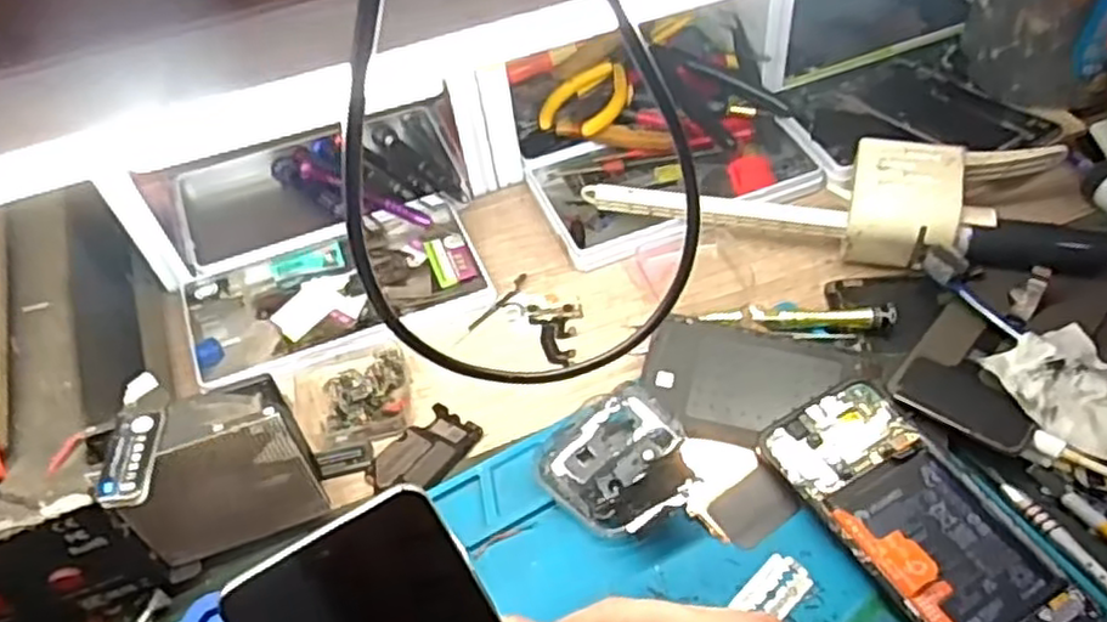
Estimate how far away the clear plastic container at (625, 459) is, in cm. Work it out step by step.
Endpoints: (557, 501), (666, 412)
Real size ~ 7.0 cm
Size in pixels = sqrt((666 - 557)**2 + (501 - 412)**2) = 141 px
Focal length ~ 830 px
Depth = focal length * real size / size in pixels = 830 * 7.0 / 141 = 41.2 cm
